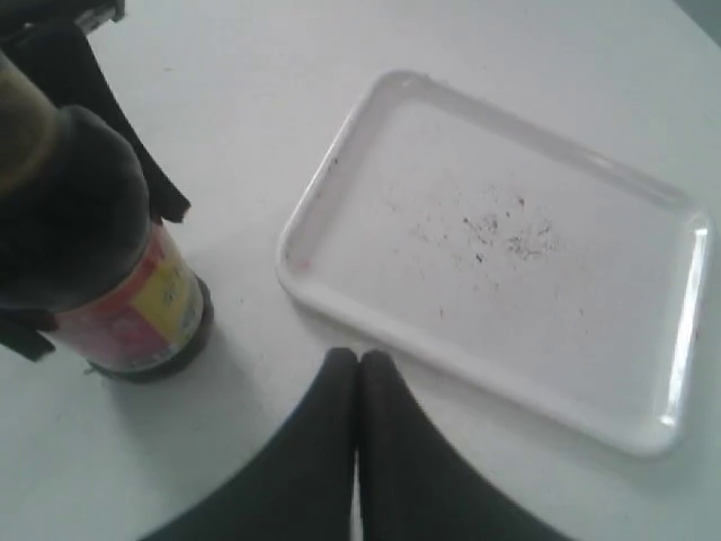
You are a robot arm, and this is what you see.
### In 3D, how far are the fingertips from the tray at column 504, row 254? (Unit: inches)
about 10.4 inches

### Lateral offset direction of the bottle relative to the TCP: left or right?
left

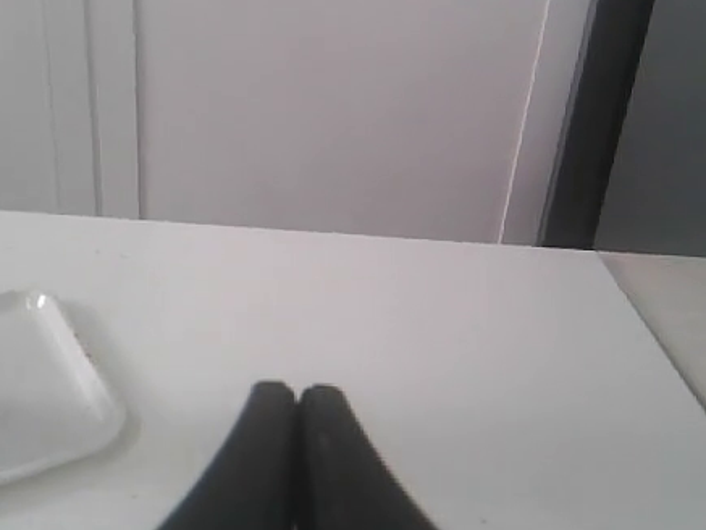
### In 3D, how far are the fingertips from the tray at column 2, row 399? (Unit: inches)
about 16.8 inches

